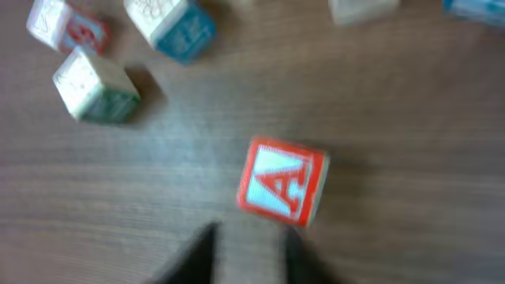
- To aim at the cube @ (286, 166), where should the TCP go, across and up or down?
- Right: 0.6 inches, then up: 0.8 inches.
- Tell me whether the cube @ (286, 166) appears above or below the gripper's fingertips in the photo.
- Above.
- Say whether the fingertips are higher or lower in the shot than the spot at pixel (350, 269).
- Higher.
